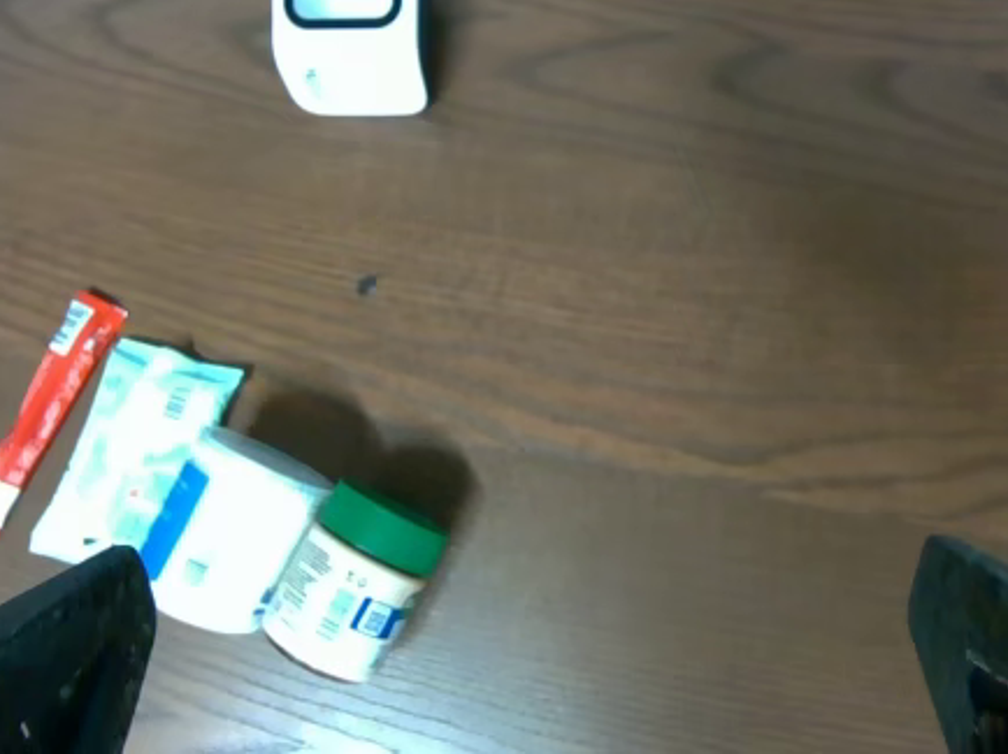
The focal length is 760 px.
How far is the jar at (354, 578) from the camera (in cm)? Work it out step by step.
Physical span ≈ 8.7 cm
Edge pixels: (306, 664), (396, 504)
Apparent span = √((396 - 306)² + (664 - 504)²) = 184 px
Depth = focal length · physical span / apparent span = 760 · 8.7 / 184 = 35.9 cm
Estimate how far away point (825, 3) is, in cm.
49.0
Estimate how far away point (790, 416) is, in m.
0.430
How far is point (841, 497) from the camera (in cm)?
41.7
